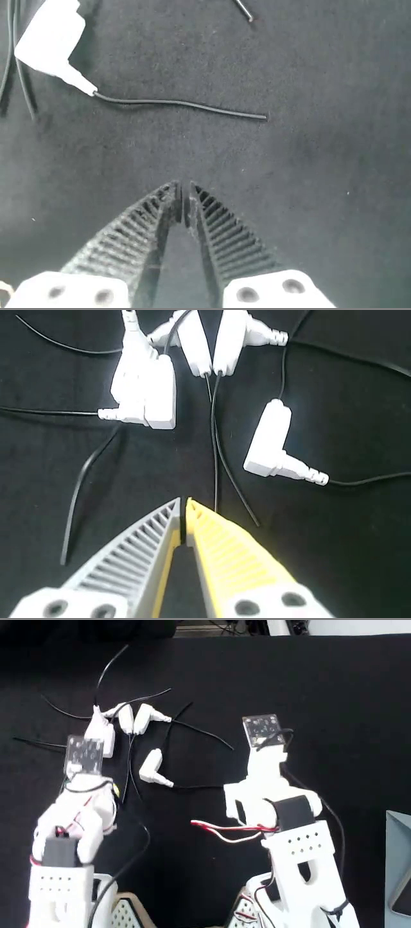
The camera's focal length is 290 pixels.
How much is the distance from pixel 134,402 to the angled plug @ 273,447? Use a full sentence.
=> From pixel 134,402 to the angled plug @ 273,447 it is 11.2 cm.
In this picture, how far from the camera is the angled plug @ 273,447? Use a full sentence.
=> From the lens, the angled plug @ 273,447 is about 20.6 cm away.
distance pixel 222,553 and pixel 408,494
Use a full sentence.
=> The Euclidean distance from pixel 222,553 to pixel 408,494 measures 18.9 cm.
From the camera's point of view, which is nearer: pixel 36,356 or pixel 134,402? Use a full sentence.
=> For pixel 36,356 versus pixel 134,402, closer to the camera is pixel 134,402.
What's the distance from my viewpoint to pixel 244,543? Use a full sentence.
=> Pixel 244,543 sits 10.3 cm from the camera.
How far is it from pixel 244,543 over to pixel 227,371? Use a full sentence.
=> Going straight from pixel 244,543 to pixel 227,371 covers 17.5 cm.
